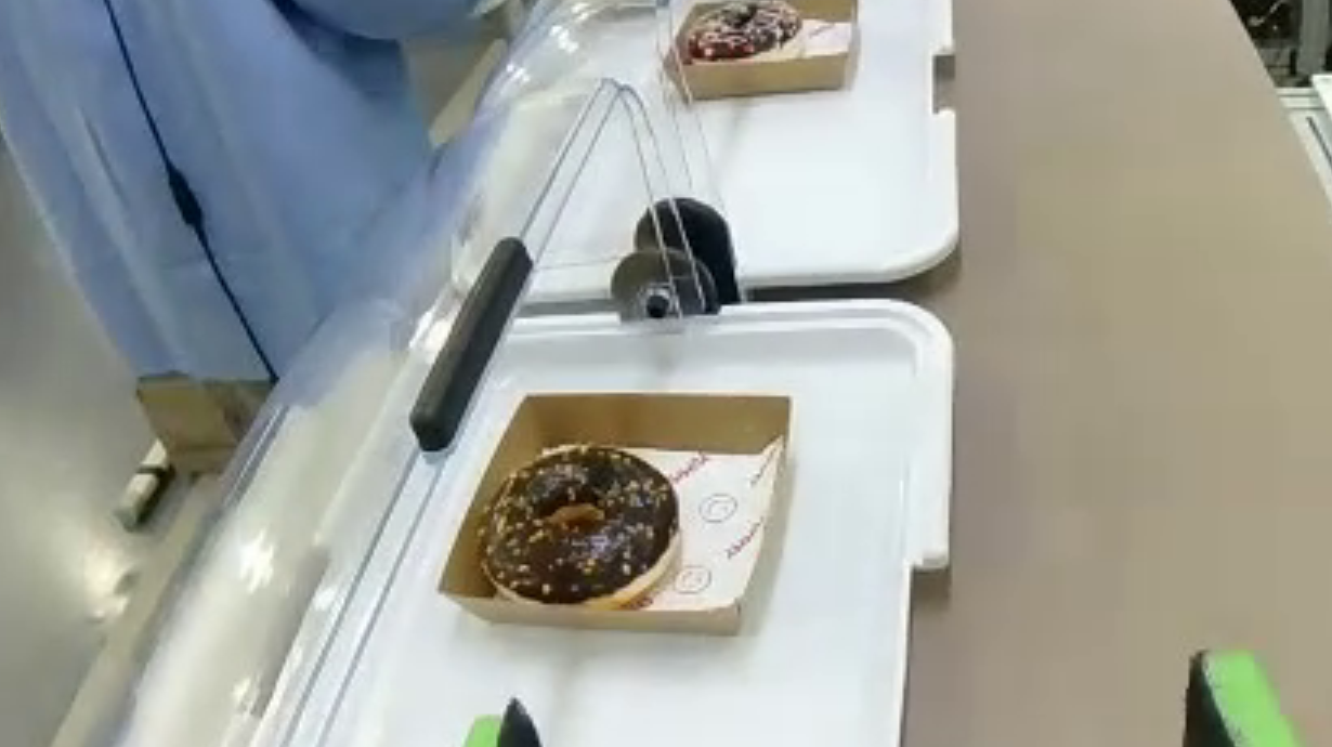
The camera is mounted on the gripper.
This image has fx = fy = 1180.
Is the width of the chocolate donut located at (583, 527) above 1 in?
Yes.

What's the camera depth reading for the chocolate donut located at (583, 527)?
20.6 in.

